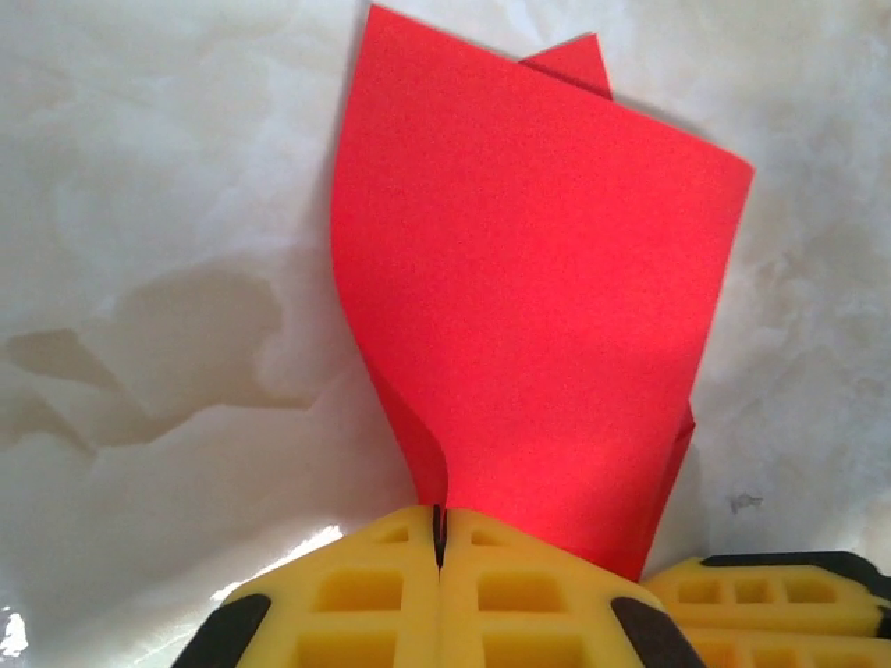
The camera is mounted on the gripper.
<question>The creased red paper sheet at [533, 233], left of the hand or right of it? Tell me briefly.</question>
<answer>Right for the creased red paper sheet at [533, 233].</answer>
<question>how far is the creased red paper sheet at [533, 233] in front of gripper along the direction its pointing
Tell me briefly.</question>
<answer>4.6 centimetres more.</answer>
